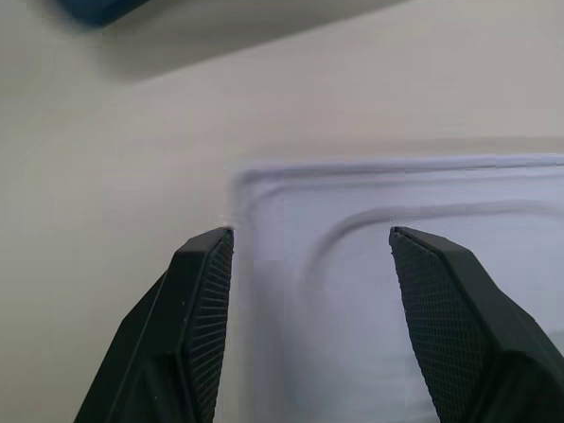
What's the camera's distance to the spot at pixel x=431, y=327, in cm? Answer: About 7.6cm
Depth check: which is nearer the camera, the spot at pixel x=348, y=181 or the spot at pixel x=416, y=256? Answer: The spot at pixel x=416, y=256
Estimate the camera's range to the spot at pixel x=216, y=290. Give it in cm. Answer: About 7.8cm
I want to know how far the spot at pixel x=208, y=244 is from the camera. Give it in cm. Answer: About 8.0cm
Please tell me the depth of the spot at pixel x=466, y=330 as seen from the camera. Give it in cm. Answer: About 6.4cm
